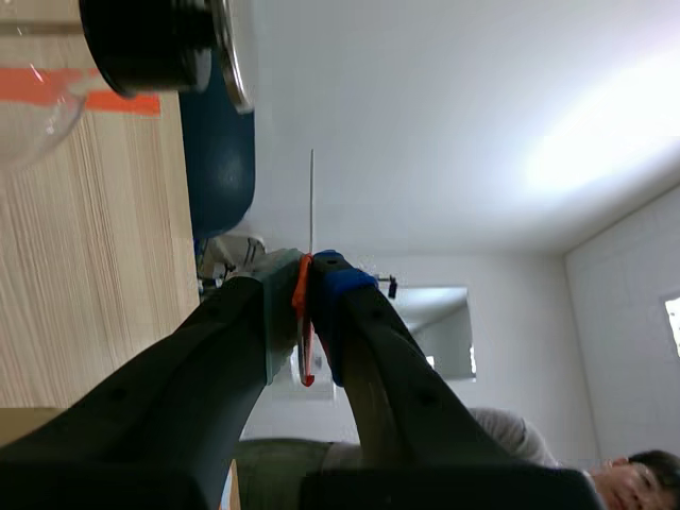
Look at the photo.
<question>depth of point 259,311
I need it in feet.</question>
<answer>0.3 ft</answer>
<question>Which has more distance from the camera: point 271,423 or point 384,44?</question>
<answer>Point 271,423</answer>
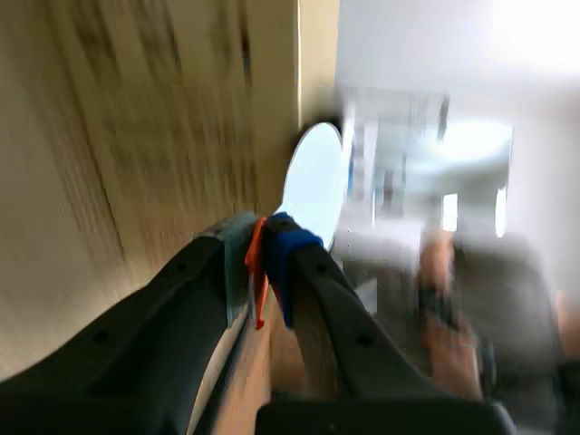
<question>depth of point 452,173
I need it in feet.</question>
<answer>8.4 ft</answer>
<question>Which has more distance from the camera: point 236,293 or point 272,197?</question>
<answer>Point 272,197</answer>
